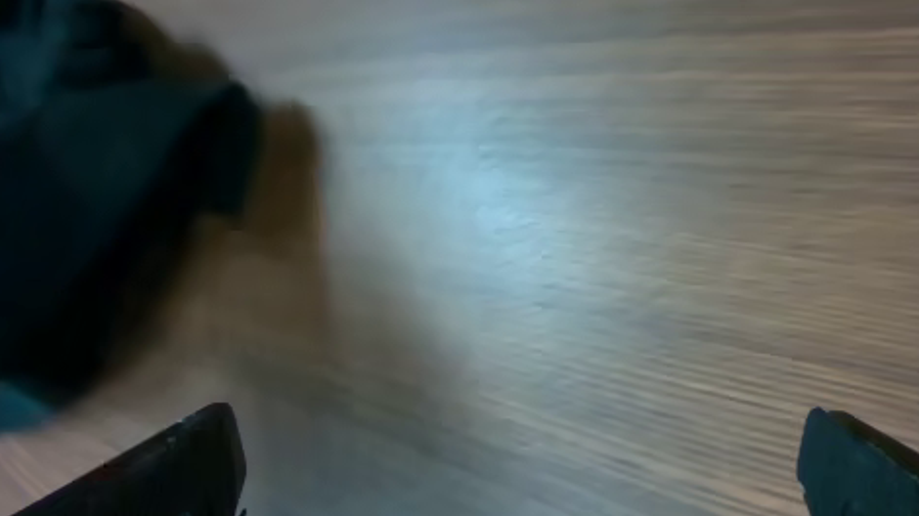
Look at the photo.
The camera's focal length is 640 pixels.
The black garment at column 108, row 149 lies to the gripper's left.
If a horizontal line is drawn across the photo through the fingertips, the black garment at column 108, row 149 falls above it.
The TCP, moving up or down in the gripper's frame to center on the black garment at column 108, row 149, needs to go 1.5 in down.
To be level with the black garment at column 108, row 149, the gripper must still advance 9.3 in.
